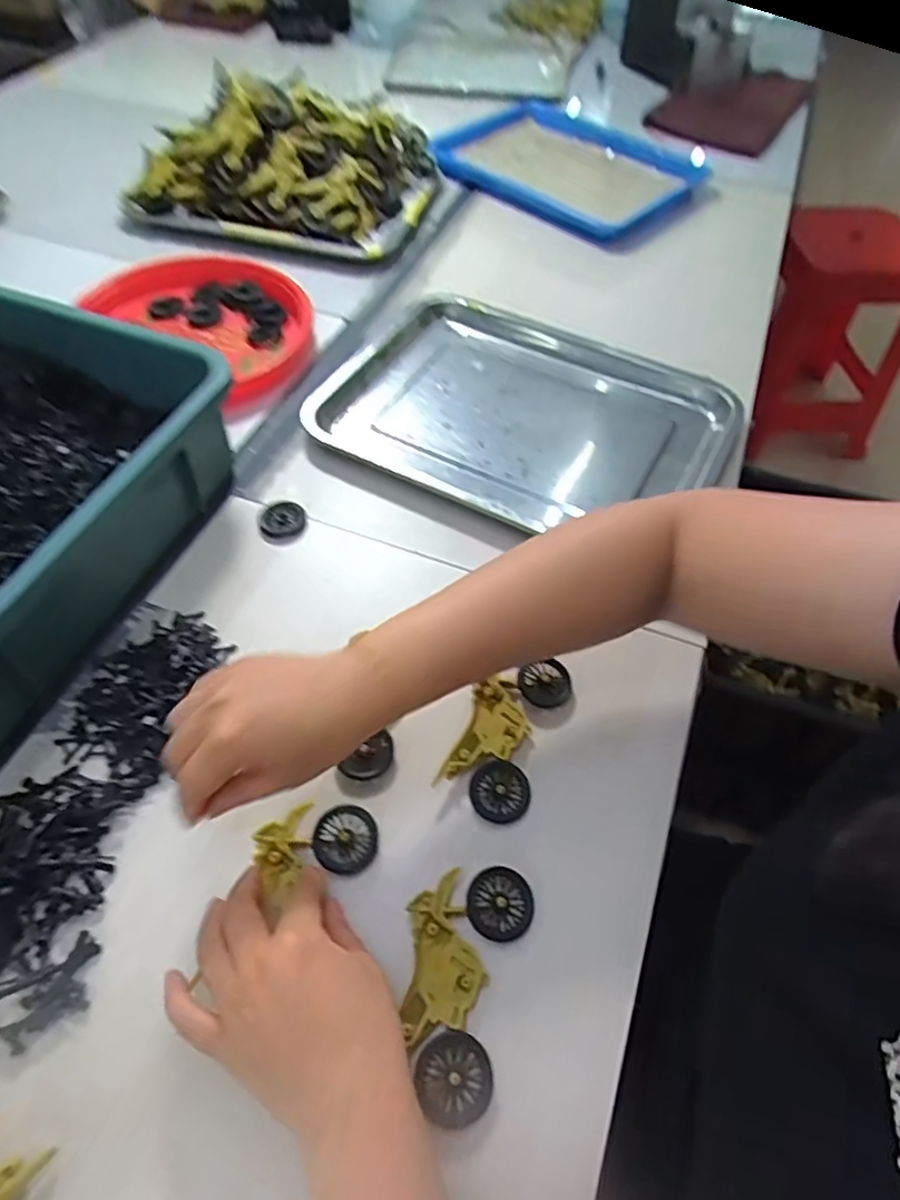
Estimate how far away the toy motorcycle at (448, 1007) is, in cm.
35.3
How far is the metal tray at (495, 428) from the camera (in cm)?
62.2
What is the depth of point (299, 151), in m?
0.727
